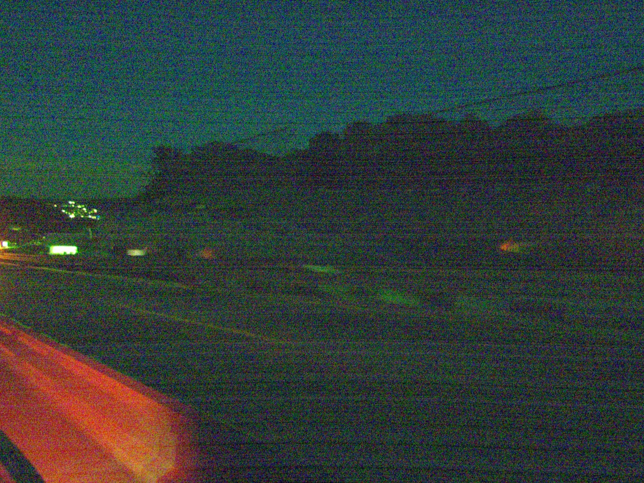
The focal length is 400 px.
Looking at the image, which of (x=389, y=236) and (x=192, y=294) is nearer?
(x=192, y=294)

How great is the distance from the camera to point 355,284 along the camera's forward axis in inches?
392

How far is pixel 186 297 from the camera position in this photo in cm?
1179

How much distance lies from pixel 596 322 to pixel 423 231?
2544 inches

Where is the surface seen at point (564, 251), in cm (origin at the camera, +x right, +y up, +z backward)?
(3168, -131, -5287)

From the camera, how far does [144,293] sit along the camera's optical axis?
1300cm

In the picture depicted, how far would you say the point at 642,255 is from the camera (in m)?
47.2

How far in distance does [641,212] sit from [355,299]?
5993cm

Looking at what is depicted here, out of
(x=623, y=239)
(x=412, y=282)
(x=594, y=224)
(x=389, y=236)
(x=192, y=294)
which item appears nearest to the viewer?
(x=412, y=282)

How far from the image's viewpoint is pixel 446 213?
257 ft

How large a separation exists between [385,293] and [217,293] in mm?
5736

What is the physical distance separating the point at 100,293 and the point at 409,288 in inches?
403

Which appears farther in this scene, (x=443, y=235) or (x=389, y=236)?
(x=389, y=236)

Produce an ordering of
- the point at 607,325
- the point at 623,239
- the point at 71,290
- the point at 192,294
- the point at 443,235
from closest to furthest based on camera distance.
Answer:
the point at 607,325
the point at 192,294
the point at 71,290
the point at 623,239
the point at 443,235

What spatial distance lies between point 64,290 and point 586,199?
7138cm

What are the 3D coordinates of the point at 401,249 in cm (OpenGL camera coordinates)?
(1277, -127, -6455)

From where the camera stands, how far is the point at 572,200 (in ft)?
214

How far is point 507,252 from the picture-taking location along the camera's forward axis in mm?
56004

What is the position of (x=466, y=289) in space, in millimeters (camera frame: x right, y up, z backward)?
(2923, -939, -8166)

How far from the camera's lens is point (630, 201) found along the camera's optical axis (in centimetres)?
5923

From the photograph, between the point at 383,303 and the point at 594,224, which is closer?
the point at 383,303

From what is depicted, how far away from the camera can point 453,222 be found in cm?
6967

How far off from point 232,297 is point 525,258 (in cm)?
5219
